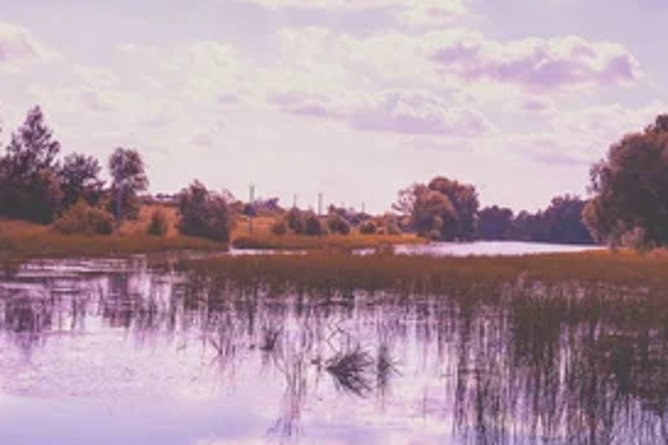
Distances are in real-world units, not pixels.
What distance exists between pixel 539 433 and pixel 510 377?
99.9 inches

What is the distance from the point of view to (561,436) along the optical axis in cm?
894

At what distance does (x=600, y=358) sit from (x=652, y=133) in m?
59.1

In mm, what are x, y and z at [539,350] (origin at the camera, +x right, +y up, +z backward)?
(3071, -1917, -13158)

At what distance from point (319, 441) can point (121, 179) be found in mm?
74247

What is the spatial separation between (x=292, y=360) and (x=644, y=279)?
58.8 ft

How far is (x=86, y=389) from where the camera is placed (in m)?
11.3

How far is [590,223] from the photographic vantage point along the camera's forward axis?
242 ft

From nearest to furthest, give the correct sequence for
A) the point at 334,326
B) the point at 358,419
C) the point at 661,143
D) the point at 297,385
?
the point at 358,419
the point at 297,385
the point at 334,326
the point at 661,143

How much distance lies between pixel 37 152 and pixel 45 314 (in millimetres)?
65200

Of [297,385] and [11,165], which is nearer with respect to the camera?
[297,385]

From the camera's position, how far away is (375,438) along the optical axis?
9114 millimetres

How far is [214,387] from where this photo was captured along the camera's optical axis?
11.6 meters

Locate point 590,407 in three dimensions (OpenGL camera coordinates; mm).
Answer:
(2906, -2088, -9926)

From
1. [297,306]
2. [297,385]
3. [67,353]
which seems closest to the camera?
[297,385]

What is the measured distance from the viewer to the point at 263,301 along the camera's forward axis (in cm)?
2190

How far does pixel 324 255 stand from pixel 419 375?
30669 mm

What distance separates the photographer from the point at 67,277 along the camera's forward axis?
29.2 m

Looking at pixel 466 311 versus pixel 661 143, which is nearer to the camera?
pixel 466 311

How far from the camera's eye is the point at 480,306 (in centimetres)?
2064

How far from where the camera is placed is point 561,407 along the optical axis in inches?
400

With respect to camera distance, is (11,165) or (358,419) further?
(11,165)

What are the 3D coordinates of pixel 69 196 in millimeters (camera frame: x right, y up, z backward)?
(-22240, 2156, -77521)
